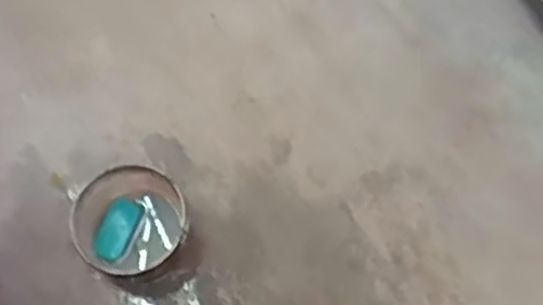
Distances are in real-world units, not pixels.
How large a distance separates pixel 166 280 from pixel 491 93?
827mm

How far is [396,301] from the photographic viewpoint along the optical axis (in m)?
1.43

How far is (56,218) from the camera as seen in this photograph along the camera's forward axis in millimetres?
1522

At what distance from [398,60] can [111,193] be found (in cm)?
72.4

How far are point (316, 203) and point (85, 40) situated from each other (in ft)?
2.07

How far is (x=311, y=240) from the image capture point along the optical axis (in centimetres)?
146.9

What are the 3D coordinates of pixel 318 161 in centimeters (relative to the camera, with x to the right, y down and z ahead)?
(10.1, 1.8, 148.7)

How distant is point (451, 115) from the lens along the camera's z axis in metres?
1.61

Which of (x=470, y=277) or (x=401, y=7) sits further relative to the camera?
(x=401, y=7)

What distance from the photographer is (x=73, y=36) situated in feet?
5.22

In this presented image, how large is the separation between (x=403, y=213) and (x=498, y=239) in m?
0.21

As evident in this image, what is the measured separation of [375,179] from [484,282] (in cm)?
30.6

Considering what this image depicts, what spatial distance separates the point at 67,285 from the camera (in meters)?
1.48

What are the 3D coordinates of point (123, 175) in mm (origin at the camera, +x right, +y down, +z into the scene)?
(-277, 42, 1344)

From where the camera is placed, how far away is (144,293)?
140.4 cm

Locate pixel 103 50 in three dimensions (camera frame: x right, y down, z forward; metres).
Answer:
(-0.375, -0.229, 1.584)

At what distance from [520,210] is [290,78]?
592 mm

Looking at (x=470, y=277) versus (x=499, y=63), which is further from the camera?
(x=499, y=63)

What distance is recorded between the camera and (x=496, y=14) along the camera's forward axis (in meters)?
1.55

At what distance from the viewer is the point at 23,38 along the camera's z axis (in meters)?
1.60
